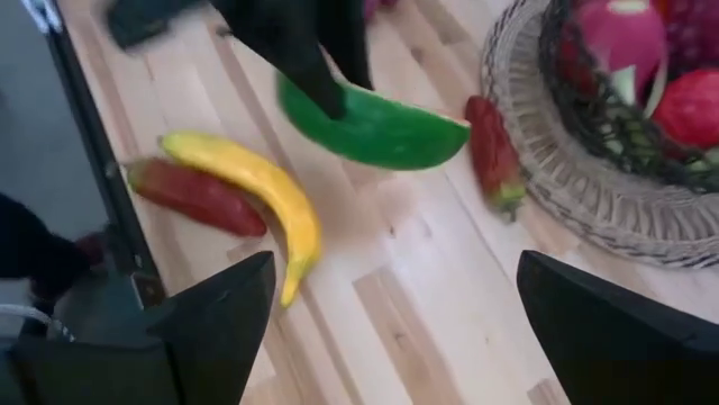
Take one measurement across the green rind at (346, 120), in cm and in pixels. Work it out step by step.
Actual size ~ 12.8 cm
Edge pixels: (277, 96), (450, 156)
Apparent size = sqrt((450 - 277)**2 + (156 - 96)**2) = 183 px
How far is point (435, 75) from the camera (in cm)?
40.7
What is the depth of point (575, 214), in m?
0.364
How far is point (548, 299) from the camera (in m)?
0.090
